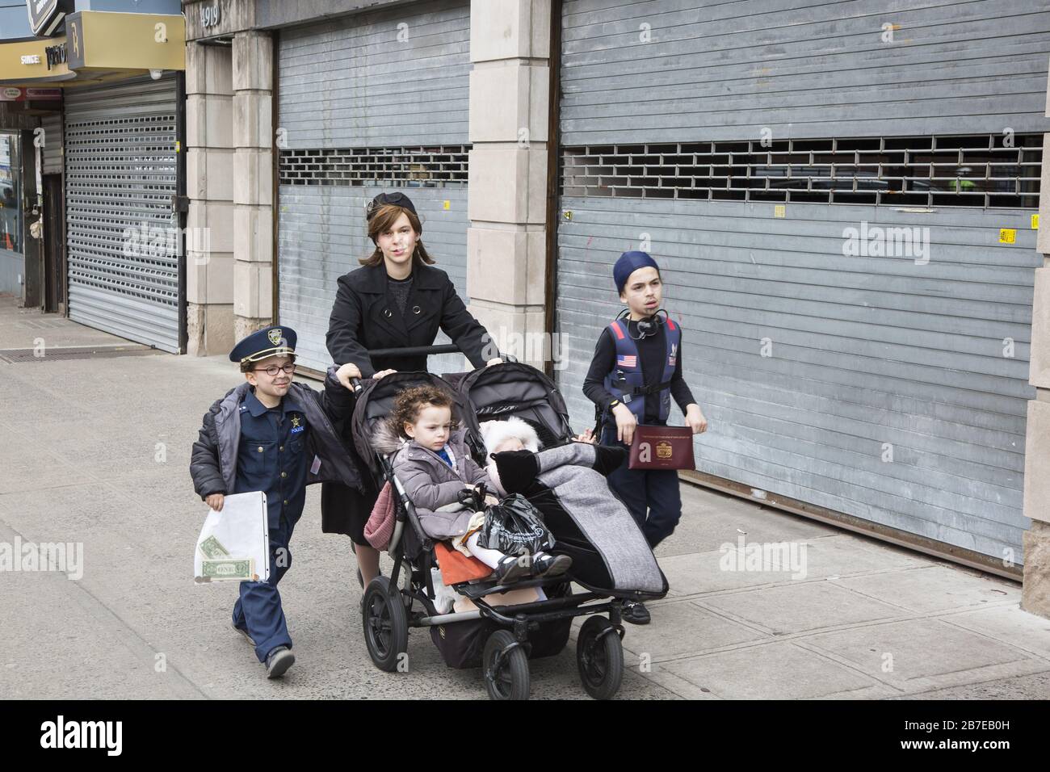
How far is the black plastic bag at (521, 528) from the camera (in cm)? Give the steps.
Edges: (478, 541), (555, 540)
True span: about 28.5 cm
Span in the image = sqrt((555 - 478)^2 + (541 - 540)^2) = 77 px
Focal length: about 1290 px
Depth = focal length * true span / span in the image = 1290 * 28.5 / 77 = 477.5 cm
